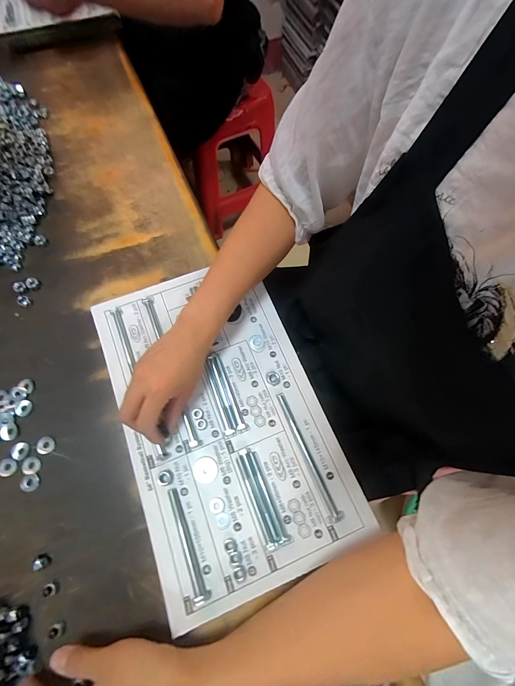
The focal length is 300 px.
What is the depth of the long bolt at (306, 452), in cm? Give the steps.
Edges: (277, 395), (340, 520)
True span: about 16.6 cm
Apparent span = sqrt((340 - 277)^2 + (520 - 395)^2) = 140 px
Distance from the camera = focal length * true span / apparent span = 300 * 16.6 / 140 = 35.6 cm
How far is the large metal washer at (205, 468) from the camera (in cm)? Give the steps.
Edges: (205, 456), (205, 484)
True span: about 3.3 cm
Apparent span = 484 - 456 = 28 px
Distance from the camera = focal length * true span / apparent span = 300 * 3.3 / 28 = 35.4 cm
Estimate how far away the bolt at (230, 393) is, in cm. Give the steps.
Edges: (214, 355), (242, 429)
True span: about 10.2 cm
Apparent span = sqrt((242 - 214)^2 + (429 - 355)^2) = 79 px
Distance from the camera = focal length * true span / apparent span = 300 * 10.2 / 79 = 38.7 cm
